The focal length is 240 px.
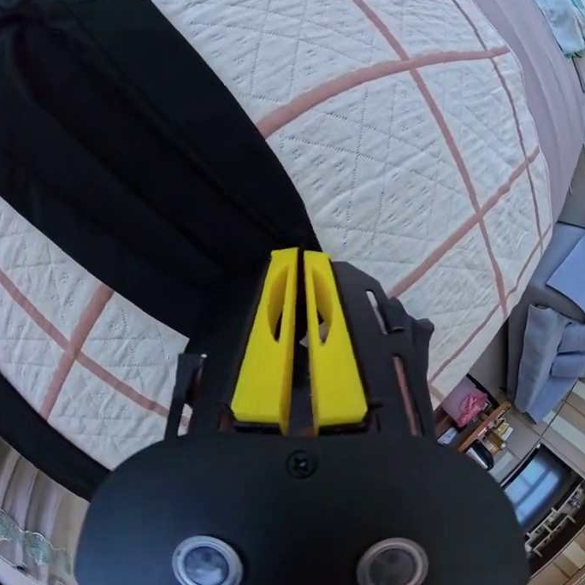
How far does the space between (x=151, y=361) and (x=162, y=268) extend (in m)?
0.076

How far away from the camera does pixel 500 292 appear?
0.262 meters

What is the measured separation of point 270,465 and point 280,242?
0.133 meters

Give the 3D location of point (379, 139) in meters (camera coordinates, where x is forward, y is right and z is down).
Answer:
(0.149, 0.063, -0.113)

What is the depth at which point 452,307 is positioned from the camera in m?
0.233

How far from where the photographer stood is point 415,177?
6.58 inches

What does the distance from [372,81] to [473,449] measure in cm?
165.5

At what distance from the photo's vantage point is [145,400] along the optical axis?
0.174m

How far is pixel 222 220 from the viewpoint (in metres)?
0.141

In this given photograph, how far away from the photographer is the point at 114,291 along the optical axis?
0.140 meters

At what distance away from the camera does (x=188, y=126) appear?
0.370 ft

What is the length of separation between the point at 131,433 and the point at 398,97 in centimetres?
37.8

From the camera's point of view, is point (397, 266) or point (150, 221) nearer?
point (150, 221)

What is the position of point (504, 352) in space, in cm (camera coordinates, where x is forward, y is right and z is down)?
(131.1, 154.4, 46.0)

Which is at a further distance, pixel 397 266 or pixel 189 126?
pixel 397 266

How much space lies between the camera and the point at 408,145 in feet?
0.511

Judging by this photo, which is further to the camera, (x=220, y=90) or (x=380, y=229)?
(x=380, y=229)

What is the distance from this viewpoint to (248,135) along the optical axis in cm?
12.4

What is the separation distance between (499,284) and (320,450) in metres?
0.350

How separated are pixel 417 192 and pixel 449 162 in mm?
53

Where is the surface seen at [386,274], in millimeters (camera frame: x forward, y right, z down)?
(191, 78, -15)
